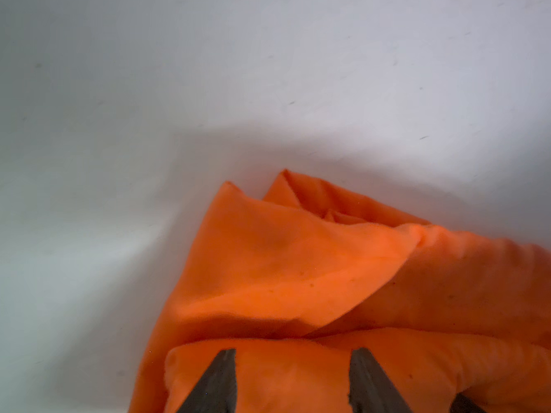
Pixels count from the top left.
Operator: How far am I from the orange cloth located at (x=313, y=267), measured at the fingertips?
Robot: 0.032 m
